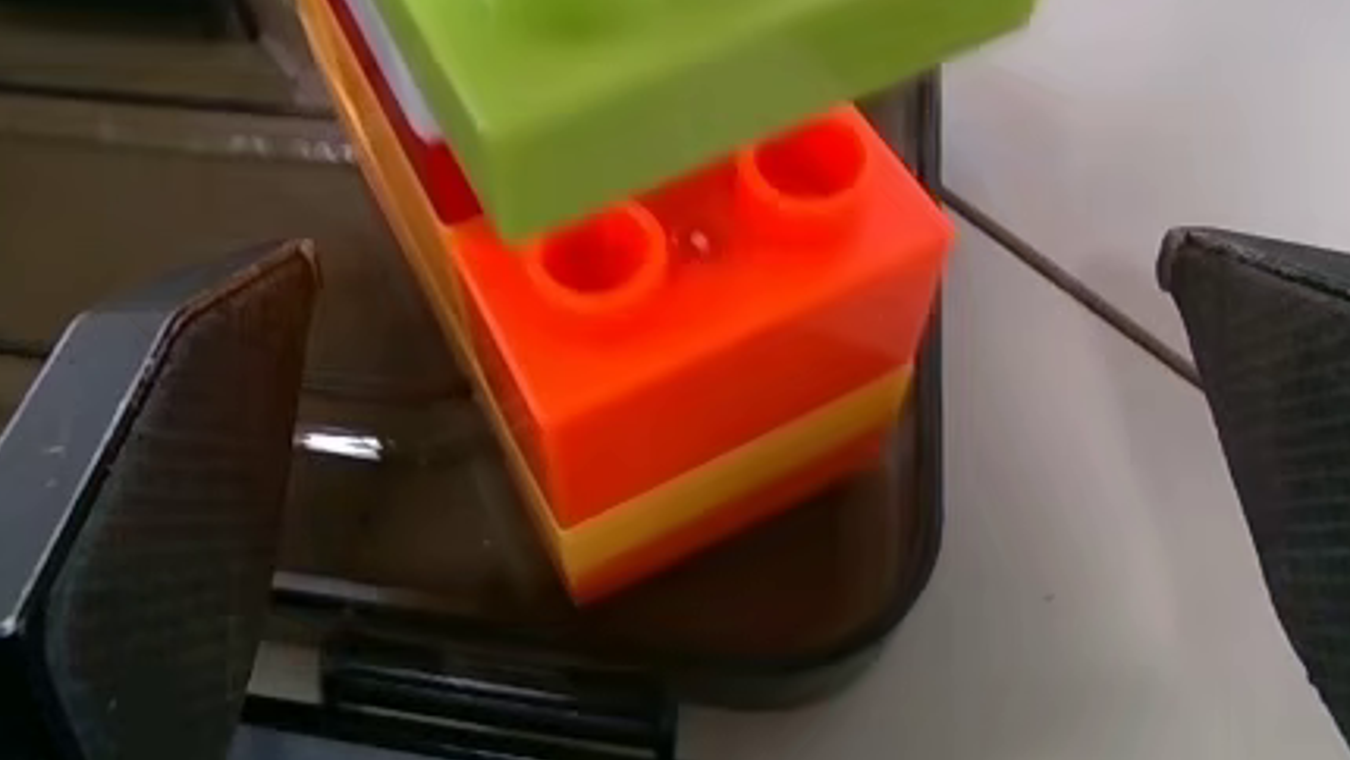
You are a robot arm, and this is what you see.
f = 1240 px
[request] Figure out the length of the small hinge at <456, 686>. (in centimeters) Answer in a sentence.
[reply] The length of the small hinge at <456, 686> is about 2.8 cm.
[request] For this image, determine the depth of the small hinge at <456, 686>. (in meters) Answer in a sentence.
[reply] In this image, the depth of the small hinge at <456, 686> is roughly 0.096 m.
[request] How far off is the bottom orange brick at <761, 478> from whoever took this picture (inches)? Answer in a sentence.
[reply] Relative to the camera, the bottom orange brick at <761, 478> sits at a depth of 4.0 in.
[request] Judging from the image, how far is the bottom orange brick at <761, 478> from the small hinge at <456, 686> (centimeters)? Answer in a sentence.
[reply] Between the bottom orange brick at <761, 478> and the small hinge at <456, 686>, the distance is 3.0 cm.
